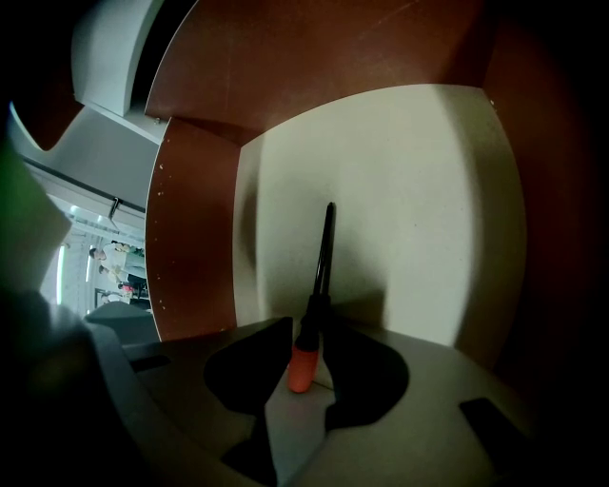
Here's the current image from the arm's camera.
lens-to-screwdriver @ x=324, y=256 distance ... 9.7 cm
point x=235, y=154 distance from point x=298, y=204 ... 13.1 cm
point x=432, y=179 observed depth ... 6.4 cm
